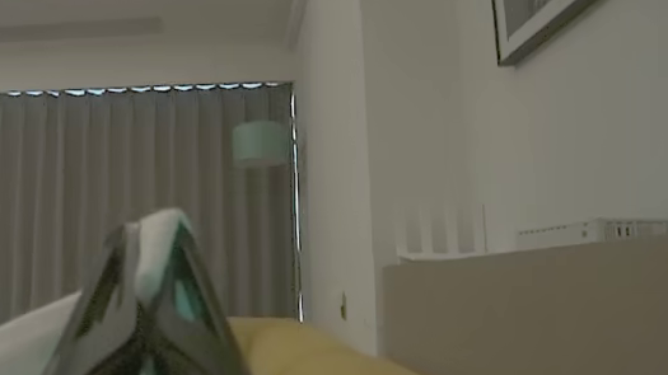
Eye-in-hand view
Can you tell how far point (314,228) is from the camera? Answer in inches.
125.6 inches
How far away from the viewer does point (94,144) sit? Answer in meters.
3.851 meters
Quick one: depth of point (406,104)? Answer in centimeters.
202.4 centimeters
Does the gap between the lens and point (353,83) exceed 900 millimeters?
yep
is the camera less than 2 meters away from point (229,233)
nope
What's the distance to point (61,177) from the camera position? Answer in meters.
3.776 meters
